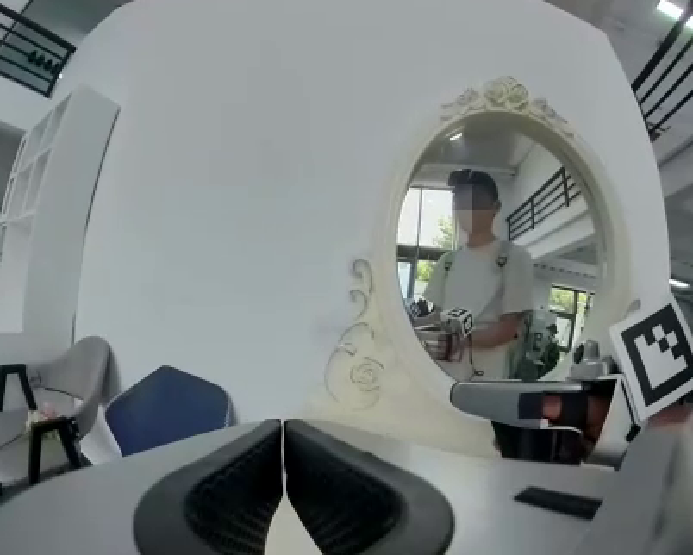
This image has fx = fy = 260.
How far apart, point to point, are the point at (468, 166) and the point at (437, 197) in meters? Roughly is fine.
The actual distance between the point at (468, 166) and the point at (437, 197) is close to 0.10 metres.
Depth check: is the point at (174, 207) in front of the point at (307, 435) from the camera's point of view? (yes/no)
No
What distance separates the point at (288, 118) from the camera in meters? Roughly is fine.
Judging by eye, the point at (288, 118) is 0.63 metres from the camera.
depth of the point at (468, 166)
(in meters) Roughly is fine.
The estimated depth of the point at (468, 166) from the camera is 0.55 metres.
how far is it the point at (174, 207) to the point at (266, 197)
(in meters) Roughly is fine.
Measured in 3D, the distance from the point at (174, 207) to the point at (266, 197) is 0.34 metres.
